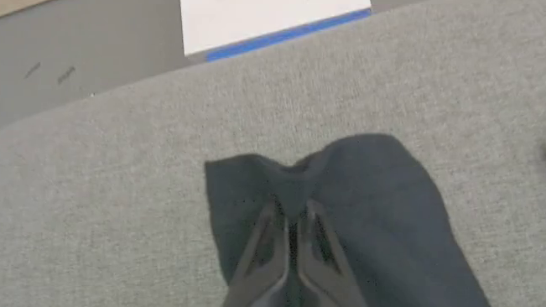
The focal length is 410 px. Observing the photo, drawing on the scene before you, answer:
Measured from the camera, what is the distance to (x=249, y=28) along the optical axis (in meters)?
0.50

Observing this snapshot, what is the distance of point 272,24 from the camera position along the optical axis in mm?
494

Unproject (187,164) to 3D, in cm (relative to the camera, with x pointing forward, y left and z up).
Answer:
(20.8, 4.3, -0.6)

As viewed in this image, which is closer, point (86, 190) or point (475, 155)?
point (475, 155)

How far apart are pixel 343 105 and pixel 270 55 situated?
0.166 feet

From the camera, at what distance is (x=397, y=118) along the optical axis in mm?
186

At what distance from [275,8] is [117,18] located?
15.26 inches

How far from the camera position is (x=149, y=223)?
0.661 ft

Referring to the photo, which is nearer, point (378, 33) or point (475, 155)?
point (475, 155)

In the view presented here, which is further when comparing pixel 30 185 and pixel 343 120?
pixel 30 185

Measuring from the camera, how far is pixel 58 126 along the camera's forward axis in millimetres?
245

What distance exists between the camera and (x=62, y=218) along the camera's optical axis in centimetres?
21.8

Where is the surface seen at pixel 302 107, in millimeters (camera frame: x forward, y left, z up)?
(202, -14, 22)

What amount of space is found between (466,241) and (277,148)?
92 millimetres

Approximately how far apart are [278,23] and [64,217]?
35.2 cm

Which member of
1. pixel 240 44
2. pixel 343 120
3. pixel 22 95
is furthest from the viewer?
pixel 22 95

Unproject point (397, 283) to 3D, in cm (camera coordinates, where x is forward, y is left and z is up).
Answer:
(14.8, -4.6, -4.8)

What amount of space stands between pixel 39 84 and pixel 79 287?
0.68 meters

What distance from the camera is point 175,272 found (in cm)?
18.9

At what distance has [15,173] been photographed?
0.24m

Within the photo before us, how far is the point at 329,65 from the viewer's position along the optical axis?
208 mm

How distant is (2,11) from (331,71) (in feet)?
2.74

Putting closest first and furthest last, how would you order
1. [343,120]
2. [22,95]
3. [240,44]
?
[343,120] < [240,44] < [22,95]
